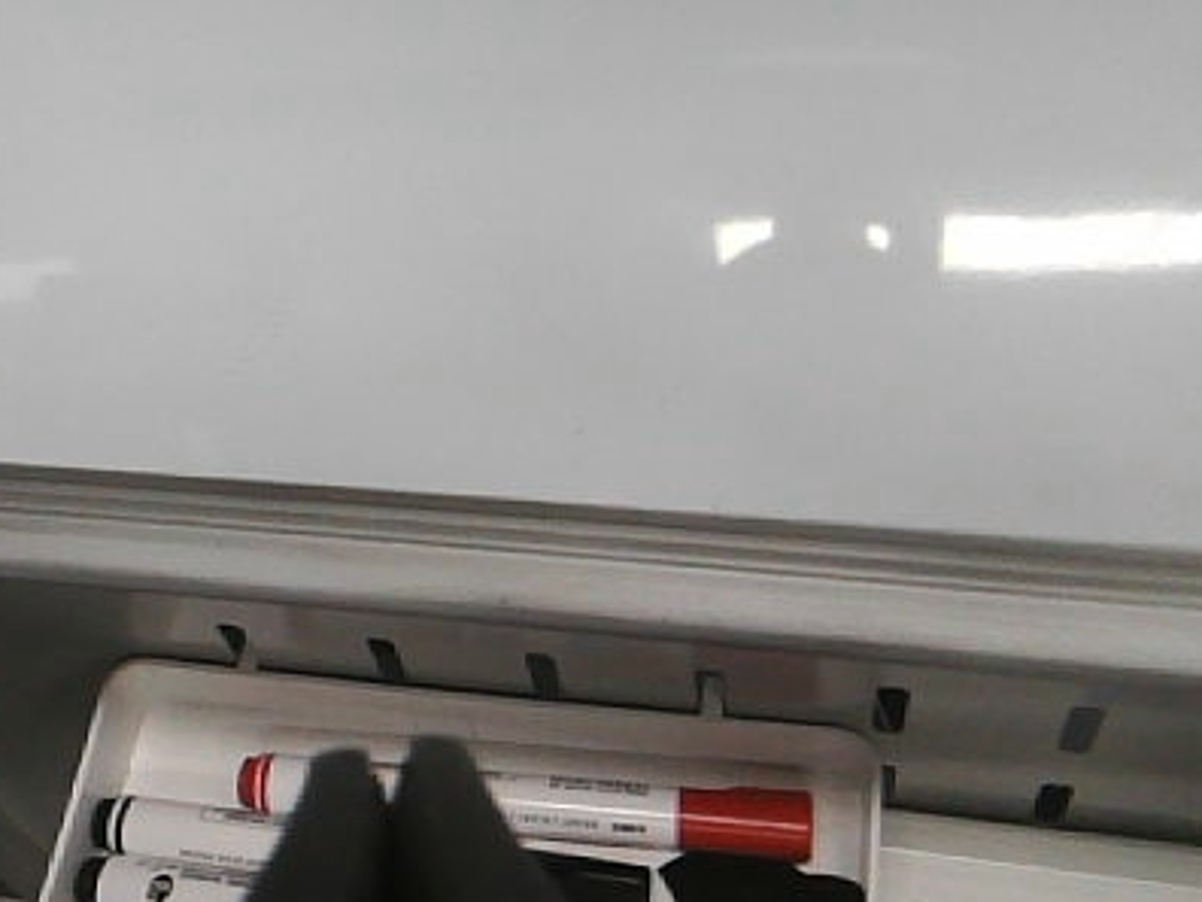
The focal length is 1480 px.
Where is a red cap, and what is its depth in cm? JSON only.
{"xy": [742, 818], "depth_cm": 34.9}
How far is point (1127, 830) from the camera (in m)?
0.365
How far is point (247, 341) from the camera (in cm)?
23.8
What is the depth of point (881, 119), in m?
0.206
